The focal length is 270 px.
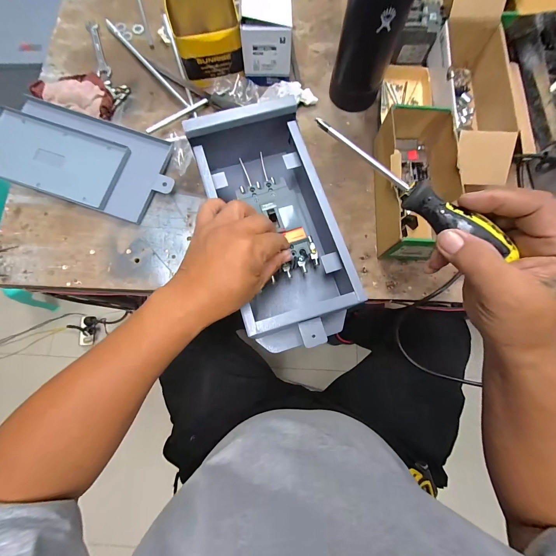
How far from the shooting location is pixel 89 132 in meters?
0.479

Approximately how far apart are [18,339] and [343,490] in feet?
4.387

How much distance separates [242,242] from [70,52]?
627 millimetres

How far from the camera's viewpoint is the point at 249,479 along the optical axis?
282 millimetres

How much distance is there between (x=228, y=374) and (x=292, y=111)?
1.502 feet

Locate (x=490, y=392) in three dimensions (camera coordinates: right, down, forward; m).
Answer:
(0.216, 0.116, 0.270)

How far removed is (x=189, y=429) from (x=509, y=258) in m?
0.508

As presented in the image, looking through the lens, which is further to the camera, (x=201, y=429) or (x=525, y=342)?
(x=201, y=429)

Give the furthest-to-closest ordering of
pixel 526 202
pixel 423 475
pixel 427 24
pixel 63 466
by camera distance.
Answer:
pixel 427 24 → pixel 423 475 → pixel 63 466 → pixel 526 202

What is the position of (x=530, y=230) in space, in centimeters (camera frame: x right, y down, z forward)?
(18.7, -3.5, 19.7)

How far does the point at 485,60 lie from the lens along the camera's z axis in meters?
0.488

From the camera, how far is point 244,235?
0.259 metres

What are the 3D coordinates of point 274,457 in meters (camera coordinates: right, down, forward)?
(-0.004, 0.209, 0.310)

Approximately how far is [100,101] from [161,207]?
22.7cm

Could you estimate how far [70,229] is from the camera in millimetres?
454

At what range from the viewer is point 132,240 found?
17.42 inches

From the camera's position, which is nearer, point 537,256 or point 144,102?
point 537,256

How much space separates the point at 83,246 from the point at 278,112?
1.231 ft

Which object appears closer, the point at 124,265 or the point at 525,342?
the point at 525,342

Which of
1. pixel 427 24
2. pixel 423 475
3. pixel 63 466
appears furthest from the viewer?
pixel 427 24

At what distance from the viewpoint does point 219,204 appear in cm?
29.8

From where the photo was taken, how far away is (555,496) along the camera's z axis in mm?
243

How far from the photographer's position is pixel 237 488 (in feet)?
0.884
